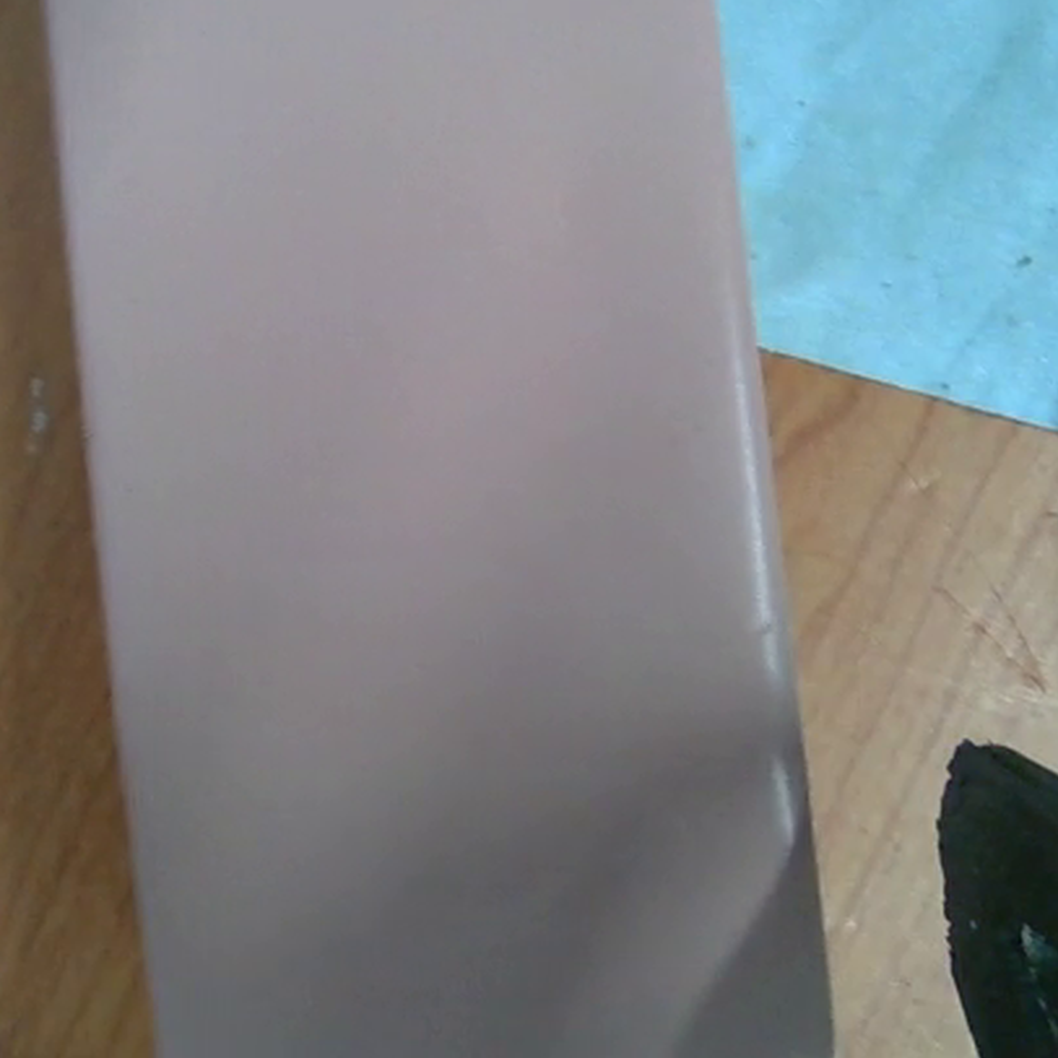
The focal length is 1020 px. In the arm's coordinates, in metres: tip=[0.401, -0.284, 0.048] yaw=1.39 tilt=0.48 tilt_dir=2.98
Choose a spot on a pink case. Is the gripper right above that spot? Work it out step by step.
Pink case: pixel (422, 412)
Where the gripper would land: (450, 802)
Gap right in the image ~ -0.003 m
Gap up in the image ~ 0.038 m
Image right, in the arm's axes = (cos(yaw), sin(yaw)) = (cos(1.39), sin(1.39)) = (0.180, 0.984)
Image up, in the arm's axes = (-sin(yaw), cos(yaw)) = (-0.984, 0.180)
Move = gap right * image right + gap up * image up = -0.003 * (0.180, 0.984) + 0.038 * (-0.984, 0.180) = (-0.038, 0.004) m
Target = tip + move = (0.401, -0.284) + (-0.038, 0.004) = (0.363, -0.280) m
Distance to move = sqrt((-0.038)**2 + 0.004**2) = 0.038 m
Lined up (within 0.02 m)? 0.038 >= 0.02, so no
